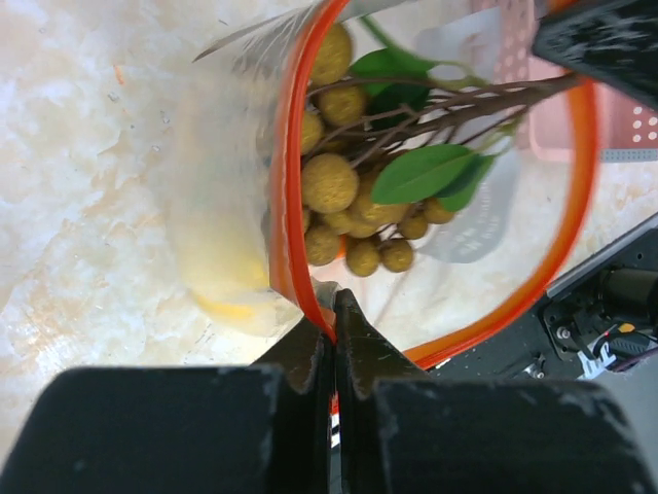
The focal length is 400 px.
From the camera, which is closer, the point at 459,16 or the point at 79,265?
the point at 79,265

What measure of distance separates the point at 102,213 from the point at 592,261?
0.497 meters

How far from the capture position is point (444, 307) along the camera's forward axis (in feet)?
1.327

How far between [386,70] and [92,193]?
0.247 meters

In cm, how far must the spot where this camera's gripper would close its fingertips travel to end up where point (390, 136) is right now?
7.9

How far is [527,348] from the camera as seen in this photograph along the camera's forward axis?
435mm

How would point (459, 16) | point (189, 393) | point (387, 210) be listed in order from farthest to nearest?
1. point (459, 16)
2. point (387, 210)
3. point (189, 393)

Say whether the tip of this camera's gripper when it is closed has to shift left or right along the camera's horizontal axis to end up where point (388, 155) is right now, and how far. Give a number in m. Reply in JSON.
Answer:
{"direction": "right", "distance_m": 0.025}

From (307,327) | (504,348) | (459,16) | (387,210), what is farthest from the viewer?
(504,348)

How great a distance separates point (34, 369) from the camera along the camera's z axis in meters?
0.303

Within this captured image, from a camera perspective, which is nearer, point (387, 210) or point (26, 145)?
point (387, 210)

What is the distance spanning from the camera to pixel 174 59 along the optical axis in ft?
1.031

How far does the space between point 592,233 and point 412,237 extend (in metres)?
0.346

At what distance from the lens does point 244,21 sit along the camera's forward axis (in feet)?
1.072

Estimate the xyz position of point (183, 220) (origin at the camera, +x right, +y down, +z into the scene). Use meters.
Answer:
(-0.123, -0.022, 0.326)

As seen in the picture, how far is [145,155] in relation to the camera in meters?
0.314

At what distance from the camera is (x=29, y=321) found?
0.982 ft

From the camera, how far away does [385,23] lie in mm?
363

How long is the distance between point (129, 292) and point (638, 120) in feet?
1.710

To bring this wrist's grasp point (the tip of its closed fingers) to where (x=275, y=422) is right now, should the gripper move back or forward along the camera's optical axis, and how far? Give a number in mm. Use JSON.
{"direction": "back", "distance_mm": 113}

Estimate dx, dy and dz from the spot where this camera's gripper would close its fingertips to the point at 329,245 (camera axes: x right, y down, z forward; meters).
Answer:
(-0.004, -0.020, 0.066)

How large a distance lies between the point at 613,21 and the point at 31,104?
1.147 ft

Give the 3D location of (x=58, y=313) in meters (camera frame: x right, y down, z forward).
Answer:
(-0.212, 0.050, 0.304)

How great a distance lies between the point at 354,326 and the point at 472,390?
75mm

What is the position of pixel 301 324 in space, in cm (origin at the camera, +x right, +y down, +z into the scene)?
(-0.9, 2.1, 10.9)

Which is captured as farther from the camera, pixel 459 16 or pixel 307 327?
pixel 459 16

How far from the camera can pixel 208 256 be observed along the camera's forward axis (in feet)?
1.091
